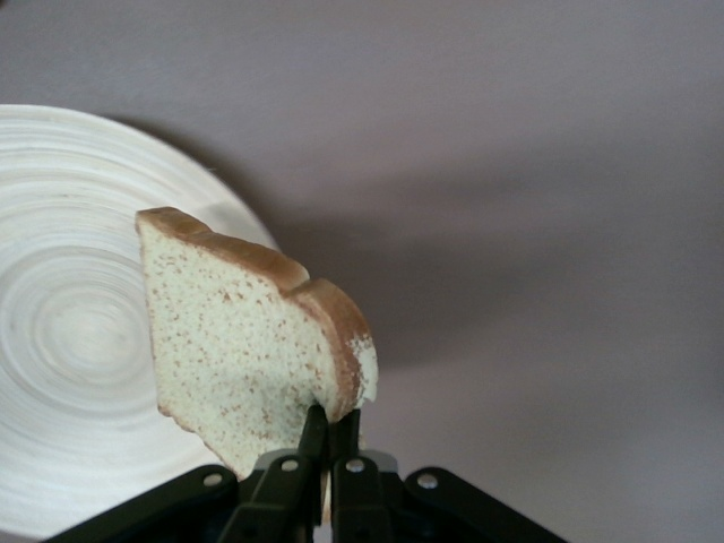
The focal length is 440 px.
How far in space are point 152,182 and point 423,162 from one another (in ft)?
0.557

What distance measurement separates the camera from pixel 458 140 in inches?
11.42

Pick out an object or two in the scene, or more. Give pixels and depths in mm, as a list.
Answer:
- slice (244, 345): 157 mm

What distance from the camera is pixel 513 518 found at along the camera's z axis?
0.311ft

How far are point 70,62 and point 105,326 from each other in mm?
165

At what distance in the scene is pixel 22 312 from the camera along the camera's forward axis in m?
0.287

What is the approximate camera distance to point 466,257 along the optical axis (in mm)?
315

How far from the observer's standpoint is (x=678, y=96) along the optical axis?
292 mm

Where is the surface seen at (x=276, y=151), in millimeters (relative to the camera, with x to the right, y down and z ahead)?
(-57, -80, 284)

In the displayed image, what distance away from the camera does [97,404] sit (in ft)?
1.019

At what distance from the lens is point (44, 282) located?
0.923 feet

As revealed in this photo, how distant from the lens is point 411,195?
29.9 cm

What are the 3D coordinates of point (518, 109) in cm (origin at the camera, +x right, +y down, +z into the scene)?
(10.1, -10.8, 28.7)

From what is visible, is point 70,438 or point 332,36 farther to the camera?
point 70,438

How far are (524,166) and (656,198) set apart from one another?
103 mm

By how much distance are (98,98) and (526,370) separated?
1.164 ft

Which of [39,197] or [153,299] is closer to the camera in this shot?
[153,299]
